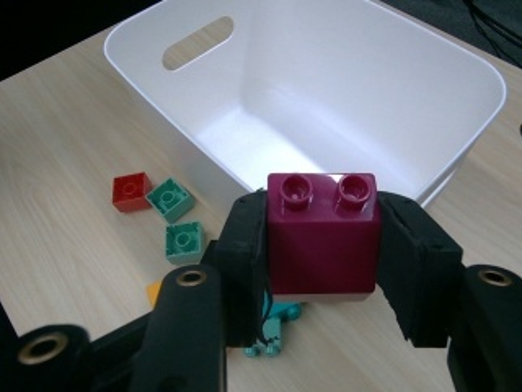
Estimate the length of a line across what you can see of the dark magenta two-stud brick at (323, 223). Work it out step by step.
Physical span ≈ 3.5 cm
Endpoints: (323, 173), (323, 298)
Span in the image = 298 - 173 = 125 px
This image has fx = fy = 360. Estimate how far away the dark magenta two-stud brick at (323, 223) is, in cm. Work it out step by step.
Depth = focal length * physical span / span in the image = 360 * 3.5 / 125 = 10.1 cm
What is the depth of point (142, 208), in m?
0.354
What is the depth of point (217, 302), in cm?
6.1
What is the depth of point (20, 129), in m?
0.423
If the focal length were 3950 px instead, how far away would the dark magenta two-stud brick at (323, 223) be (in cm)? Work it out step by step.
Depth = focal length * physical span / span in the image = 3950 * 3.5 / 125 = 110.6 cm
